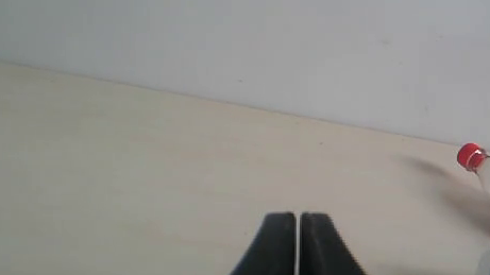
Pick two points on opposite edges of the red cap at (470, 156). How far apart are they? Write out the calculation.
Real size ≈ 3.1 cm
Endpoints: (462, 166), (479, 146)
Apparent size = √((479 - 462)² + (166 - 146)²) = 26 px
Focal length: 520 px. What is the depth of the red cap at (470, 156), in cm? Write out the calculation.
Distance = focal length × real size / apparent size = 520 × 3.1 / 26 = 62.0 cm
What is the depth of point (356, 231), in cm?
49.7
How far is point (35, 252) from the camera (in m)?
0.394
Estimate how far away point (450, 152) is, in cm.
70.5
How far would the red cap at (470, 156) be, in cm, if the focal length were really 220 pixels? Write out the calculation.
Distance = focal length × real size / apparent size = 220 × 3.1 / 26 = 26.2 cm
